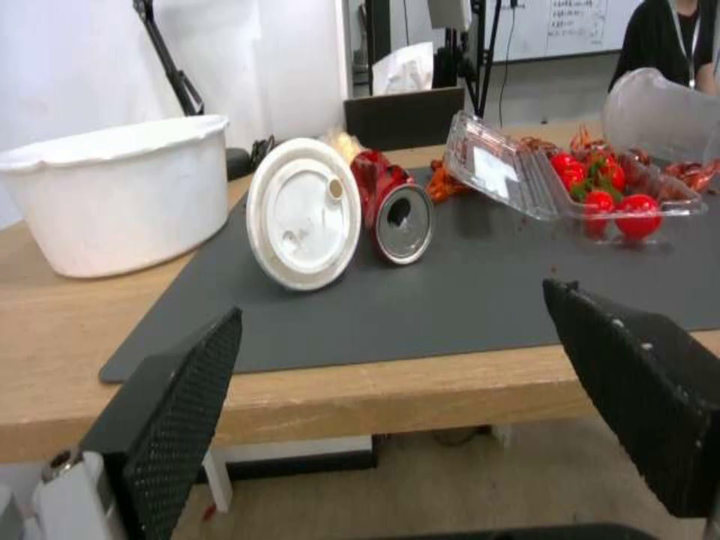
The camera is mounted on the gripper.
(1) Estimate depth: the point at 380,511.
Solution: about 1026 mm
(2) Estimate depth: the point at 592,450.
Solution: about 1118 mm
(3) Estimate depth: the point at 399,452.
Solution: about 1168 mm
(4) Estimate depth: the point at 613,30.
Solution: about 2316 mm
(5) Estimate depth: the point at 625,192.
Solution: about 378 mm
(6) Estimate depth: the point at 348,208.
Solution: about 283 mm
